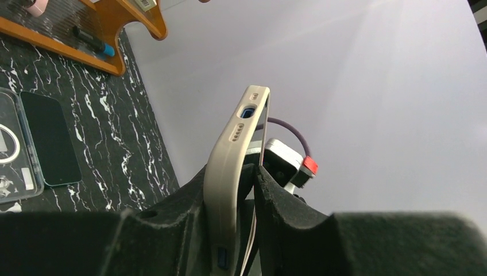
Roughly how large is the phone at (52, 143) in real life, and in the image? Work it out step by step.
Physical span ≈ 14.6 cm
Endpoints: (38, 94), (65, 184)
Span in pixels = √((65 − 38)² + (184 − 94)²) = 94 px
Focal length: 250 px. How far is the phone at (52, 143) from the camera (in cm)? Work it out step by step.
Distance from the camera = focal length × physical span / span in pixels = 250 × 14.6 / 94 = 38.8 cm
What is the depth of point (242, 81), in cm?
78.1
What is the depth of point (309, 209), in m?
0.08
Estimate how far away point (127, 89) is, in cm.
67.4
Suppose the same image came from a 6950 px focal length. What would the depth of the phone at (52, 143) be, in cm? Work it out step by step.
Distance from the camera = focal length × physical span / span in pixels = 6950 × 14.6 / 94 = 1079.5 cm
